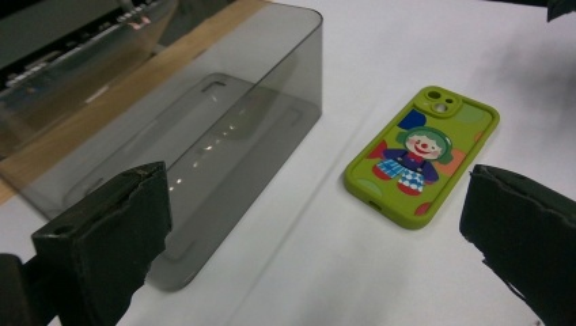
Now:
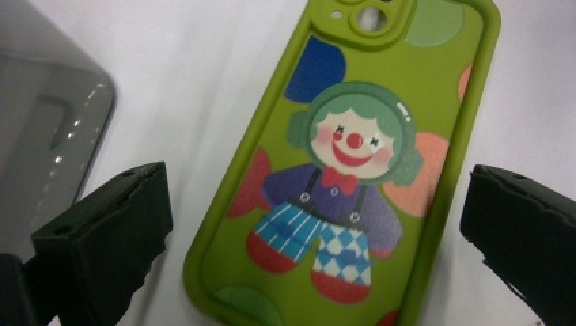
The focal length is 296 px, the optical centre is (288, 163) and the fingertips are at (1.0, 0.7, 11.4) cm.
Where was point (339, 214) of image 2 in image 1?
[412, 167]
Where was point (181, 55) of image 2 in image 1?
[352, 105]
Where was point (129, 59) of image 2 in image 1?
[328, 103]
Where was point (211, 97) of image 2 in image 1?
[362, 122]
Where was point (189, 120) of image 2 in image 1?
[351, 128]
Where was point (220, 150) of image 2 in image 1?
[362, 141]
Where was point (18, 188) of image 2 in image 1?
[275, 135]
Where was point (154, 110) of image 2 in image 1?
[336, 122]
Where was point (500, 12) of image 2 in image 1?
[500, 116]
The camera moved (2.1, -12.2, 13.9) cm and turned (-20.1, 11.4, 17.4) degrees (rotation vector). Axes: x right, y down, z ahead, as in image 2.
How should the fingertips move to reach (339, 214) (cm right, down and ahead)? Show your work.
Match in image 1: (412, 167)
Lens distortion: small
Without the rotation = (412, 167) rotated by (20.1, -11.4, -17.4) degrees = (334, 33)
Disparity in y = 33 − 214 = -181 px
Pixels from centre = 33 − 163 = -130 px
Depth = (focal length × move down − pixels from centre × move ahead) / disparity = (296 × (-12.2) − (-130) × 13.9) / (-181) = (-3611.2 − (-1807)) / (-181) = -1804.2 / (-181) = 10.0 cm
Right of the camera = (x − centre x) × depth / focal length = (339 − 288) × 10.0 / 296 = 1.7 cm
Down from the camera = (y − centre y) × depth / focal length = (214 − 163) × 10.0 / 296 = 1.7 cm
Offset = (right, down, depth) − fingertips = (1.7, 1.7, 10.0) − (1.0, 0.7, 11.4) = (0.7, 1.0, -1.4) cm
If I closed now, would that point be between the fingertips? yes
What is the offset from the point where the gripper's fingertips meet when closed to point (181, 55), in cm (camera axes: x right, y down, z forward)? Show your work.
Match in image 1: (352, 105)
Lens distortion: small
Without the rotation = (352, 105) rotated by (20.1, -11.4, -17.4) degrees = (257, -23)
Disparity in y = -23 − 55 = -78 px
Pixels from centre = -23 − 163 = -186 px
Depth = (focal length × move down − pixels from centre × move ahead) / disparity = (296 × (-12.2) − (-186) × 13.9) / (-78) = (-3611.2 − (-2585.4)) / (-78) = -1025.8 / (-78) = 13.2 cm
Right of the camera = (x − centre x) × depth / focal length = (181 − 288) × 13.2 / 296 = -4.8 cm
Down from the camera = (y − centre y) × depth / focal length = (55 − 163) × 13.2 / 296 = -4.8 cm
Offset = (right, down, depth) − fingertips = (-4.8, -4.8, 13.2) − (1.0, 0.7, 11.4) = (-5.8, -5.5, 1.8) cm
If I closed now, would that point be between the fingertips? no
